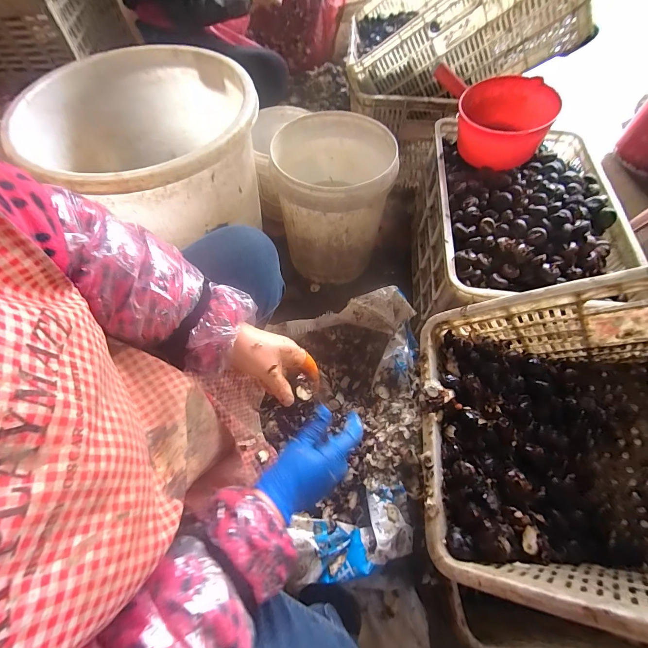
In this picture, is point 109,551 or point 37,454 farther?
point 109,551

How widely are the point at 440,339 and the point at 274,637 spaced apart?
1.475ft

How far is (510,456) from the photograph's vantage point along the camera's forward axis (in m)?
0.50

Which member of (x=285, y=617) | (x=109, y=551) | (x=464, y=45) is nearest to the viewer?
(x=109, y=551)

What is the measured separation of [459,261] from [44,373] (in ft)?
2.17

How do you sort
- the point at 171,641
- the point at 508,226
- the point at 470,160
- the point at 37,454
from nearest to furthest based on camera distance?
1. the point at 37,454
2. the point at 171,641
3. the point at 508,226
4. the point at 470,160

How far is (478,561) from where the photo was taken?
409 mm

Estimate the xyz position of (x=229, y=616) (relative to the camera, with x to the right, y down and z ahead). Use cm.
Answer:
(-7.5, 23.2, 25.8)

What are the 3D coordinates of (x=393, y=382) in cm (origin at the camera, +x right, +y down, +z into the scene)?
(15.1, 12.6, 70.5)

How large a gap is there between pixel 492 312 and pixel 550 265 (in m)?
0.26

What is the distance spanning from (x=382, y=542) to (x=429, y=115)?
43.35 inches

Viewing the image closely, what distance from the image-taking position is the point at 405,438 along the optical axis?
61.4 cm

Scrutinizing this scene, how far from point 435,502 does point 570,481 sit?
0.905ft

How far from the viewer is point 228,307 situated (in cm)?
36.6

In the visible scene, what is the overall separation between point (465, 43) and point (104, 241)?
1.07m

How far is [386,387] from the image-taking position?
0.71 m

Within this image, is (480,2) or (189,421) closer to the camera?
(189,421)

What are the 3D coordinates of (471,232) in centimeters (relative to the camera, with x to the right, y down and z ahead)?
(31.2, -19.3, 68.7)

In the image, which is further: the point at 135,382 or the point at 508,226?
the point at 508,226

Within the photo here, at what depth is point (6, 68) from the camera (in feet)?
2.75

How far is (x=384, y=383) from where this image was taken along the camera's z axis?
713mm

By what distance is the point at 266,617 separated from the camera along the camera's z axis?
32.0 centimetres

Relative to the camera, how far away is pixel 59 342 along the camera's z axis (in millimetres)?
195
